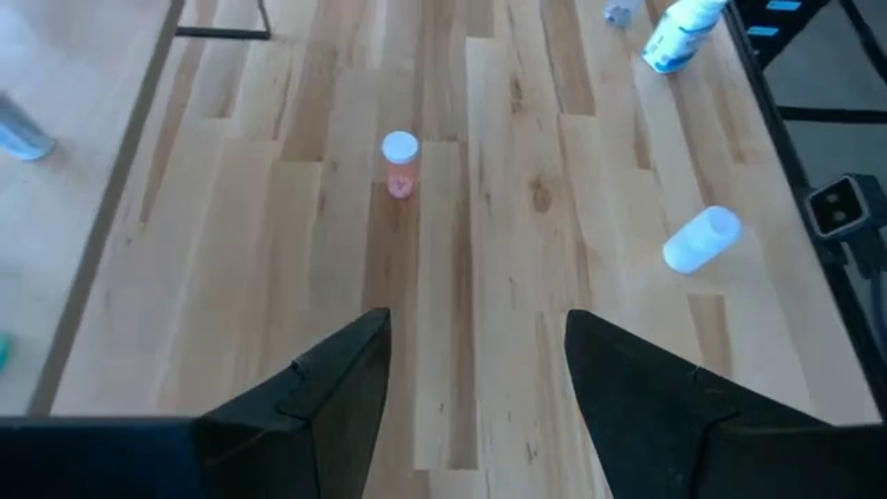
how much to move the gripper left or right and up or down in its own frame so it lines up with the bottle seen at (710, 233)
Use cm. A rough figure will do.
The sideways and vertical offset from the gripper's axis to the bottle seen at (710, 233) is 19 cm to the right and 5 cm down.
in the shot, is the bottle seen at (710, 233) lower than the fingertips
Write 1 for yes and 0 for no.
0.
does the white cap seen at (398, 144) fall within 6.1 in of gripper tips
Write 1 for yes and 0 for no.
0
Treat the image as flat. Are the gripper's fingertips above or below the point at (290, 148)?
In the image, the gripper's fingertips are below the point at (290, 148).
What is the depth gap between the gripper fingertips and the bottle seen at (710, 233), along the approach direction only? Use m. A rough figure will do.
The fingertips would draw level with the bottle seen at (710, 233) after a forward move of 0.23 m.
